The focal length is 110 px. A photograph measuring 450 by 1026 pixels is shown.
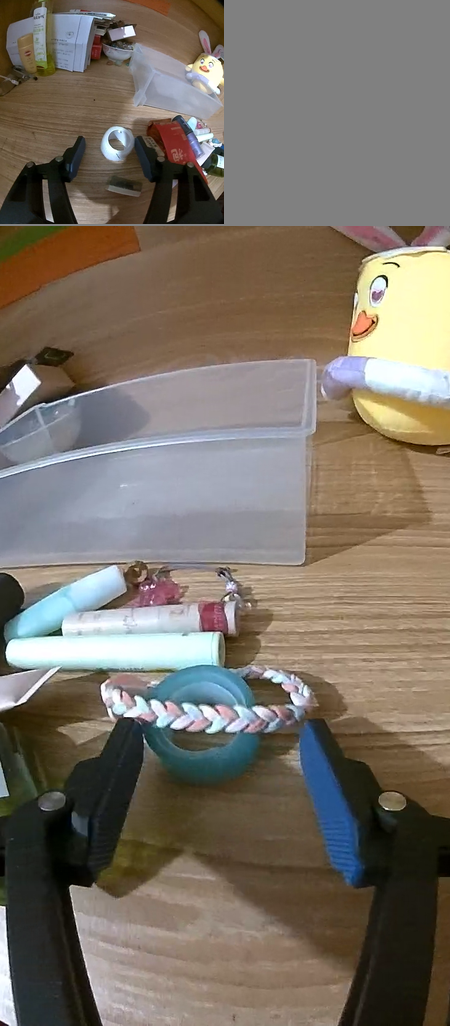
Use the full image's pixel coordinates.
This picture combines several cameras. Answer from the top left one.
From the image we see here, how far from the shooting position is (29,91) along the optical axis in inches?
6.35

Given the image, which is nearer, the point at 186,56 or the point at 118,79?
the point at 118,79

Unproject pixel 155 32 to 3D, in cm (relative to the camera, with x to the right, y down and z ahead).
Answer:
(15.7, -28.3, 27.2)

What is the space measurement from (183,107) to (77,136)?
0.218 meters

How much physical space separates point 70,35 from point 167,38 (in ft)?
1.121

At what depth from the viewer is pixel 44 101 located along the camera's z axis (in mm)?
155

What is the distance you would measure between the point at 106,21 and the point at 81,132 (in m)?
0.242

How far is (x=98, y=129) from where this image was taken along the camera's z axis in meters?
0.147

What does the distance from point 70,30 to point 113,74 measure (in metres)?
0.145

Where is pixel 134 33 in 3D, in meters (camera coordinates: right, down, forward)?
(0.064, -0.217, 0.230)

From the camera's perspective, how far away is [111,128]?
0.406 feet

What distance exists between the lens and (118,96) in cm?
19.8

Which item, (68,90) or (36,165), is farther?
(68,90)

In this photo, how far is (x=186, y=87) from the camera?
5.87 inches

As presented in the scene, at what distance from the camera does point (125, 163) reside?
4.82 inches

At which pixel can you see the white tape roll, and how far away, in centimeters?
[117, 144], 13.8 centimeters

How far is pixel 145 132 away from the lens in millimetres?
159

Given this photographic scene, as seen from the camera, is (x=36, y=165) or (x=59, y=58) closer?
(x=36, y=165)
